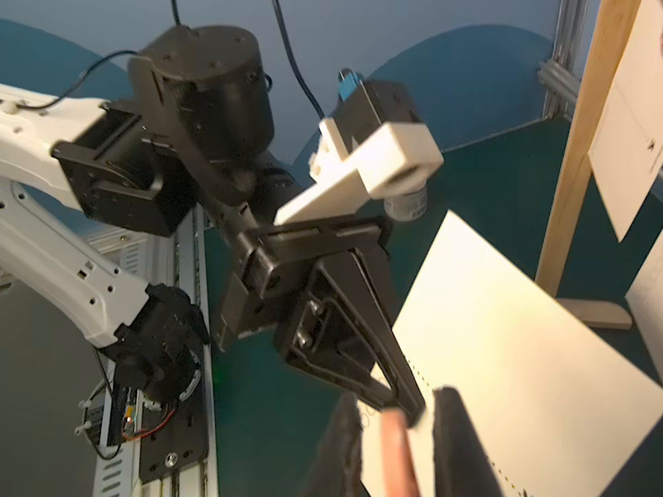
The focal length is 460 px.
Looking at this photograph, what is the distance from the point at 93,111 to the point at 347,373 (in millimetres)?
240

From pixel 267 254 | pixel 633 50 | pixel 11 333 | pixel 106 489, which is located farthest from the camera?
pixel 11 333

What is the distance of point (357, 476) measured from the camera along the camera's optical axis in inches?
2.88

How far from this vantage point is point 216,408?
0.634 metres

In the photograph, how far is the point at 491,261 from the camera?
0.199 metres

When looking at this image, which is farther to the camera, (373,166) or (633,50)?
(633,50)

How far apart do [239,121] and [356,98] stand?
0.275ft

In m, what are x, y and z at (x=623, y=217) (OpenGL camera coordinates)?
(0.225, 0.022, -0.334)

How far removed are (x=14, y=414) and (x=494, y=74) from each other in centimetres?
85.1

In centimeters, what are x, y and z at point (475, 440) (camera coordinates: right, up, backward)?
(2.2, -2.6, -7.2)

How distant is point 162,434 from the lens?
0.610m

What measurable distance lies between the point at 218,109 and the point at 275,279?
0.321 feet

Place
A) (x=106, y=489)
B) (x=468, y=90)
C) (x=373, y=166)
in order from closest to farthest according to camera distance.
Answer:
(x=373, y=166) → (x=106, y=489) → (x=468, y=90)

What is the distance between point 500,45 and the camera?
755mm

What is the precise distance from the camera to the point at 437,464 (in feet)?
0.232

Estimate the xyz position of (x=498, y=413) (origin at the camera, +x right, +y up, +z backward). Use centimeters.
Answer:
(7.3, -6.5, -20.7)

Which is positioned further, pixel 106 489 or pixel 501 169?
pixel 501 169

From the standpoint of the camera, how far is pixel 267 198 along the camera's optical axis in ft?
0.952

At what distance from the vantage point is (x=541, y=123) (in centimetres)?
86.8

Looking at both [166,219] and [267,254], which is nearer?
[267,254]

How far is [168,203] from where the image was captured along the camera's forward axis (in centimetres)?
31.7

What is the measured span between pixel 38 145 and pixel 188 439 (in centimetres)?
38.6

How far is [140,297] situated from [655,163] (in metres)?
0.500
